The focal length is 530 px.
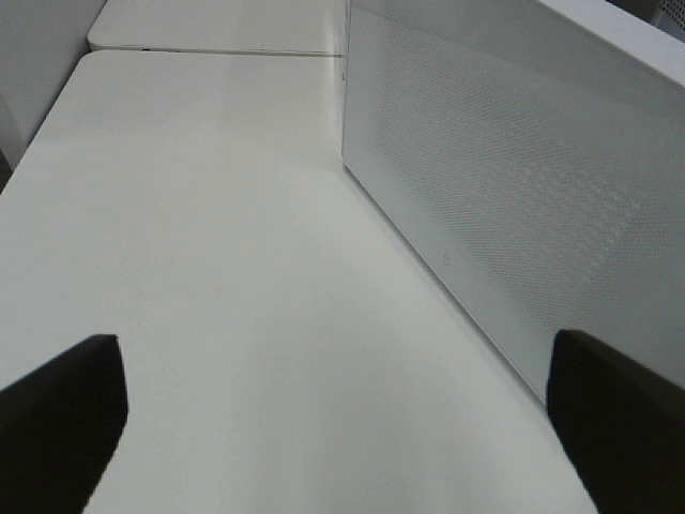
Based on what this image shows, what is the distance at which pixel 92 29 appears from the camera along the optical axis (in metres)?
0.712

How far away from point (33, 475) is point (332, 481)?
0.282 m

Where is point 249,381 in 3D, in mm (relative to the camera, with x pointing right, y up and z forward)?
(-65, -107, 383)

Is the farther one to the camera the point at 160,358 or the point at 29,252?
the point at 29,252

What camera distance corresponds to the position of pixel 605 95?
0.822ft

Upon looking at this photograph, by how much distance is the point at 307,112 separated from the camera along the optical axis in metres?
0.600

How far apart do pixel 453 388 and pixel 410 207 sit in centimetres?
15.0

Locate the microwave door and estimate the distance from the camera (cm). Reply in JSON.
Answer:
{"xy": [514, 193], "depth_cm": 32.8}

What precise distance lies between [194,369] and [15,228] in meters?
0.229

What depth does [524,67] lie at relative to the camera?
287mm

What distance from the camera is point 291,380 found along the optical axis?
384 mm

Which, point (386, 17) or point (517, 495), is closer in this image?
point (517, 495)

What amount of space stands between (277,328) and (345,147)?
0.652 feet

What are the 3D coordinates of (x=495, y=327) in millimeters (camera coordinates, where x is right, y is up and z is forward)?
(115, -69, 394)

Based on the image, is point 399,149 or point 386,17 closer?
point 386,17

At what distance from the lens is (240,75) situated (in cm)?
64.7

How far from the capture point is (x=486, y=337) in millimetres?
411

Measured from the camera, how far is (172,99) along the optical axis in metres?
0.613
